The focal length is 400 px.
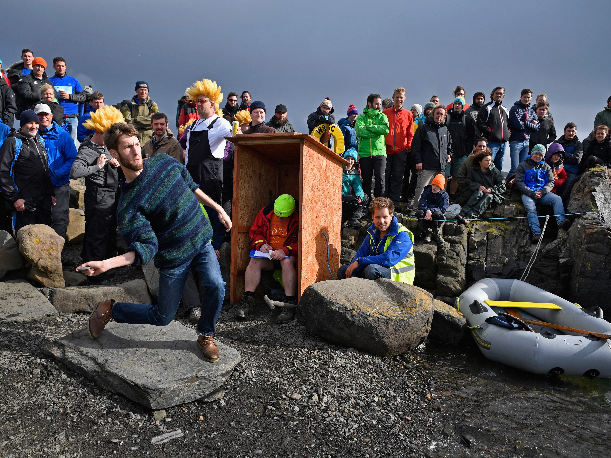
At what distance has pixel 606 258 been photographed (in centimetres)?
605

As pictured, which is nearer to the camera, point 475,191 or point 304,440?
point 304,440

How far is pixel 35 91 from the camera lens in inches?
328

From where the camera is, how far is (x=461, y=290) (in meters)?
6.68

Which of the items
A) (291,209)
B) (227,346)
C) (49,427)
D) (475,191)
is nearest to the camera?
(49,427)

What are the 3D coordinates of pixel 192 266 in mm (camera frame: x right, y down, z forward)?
(-988, 327, 3446)

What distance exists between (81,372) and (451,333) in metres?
4.34

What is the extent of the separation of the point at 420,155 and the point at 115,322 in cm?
638

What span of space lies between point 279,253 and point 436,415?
2.65m

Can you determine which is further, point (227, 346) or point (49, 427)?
point (227, 346)

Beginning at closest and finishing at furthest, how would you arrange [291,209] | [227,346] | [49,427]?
[49,427], [227,346], [291,209]

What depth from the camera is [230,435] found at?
9.62 feet

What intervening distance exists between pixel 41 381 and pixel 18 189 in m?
3.99

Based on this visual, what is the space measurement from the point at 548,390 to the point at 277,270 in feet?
11.8

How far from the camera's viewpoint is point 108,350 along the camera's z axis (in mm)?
3396

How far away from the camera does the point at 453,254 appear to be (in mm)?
6824

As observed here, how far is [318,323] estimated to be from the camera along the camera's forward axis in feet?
14.8

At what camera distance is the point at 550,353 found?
15.0 feet

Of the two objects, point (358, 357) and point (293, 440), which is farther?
point (358, 357)

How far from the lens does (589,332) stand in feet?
16.1

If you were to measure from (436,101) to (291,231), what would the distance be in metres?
6.87

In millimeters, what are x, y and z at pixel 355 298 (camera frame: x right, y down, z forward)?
(568, 794, 4565)

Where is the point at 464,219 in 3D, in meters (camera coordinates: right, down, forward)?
(2.96, -0.18, 7.47)
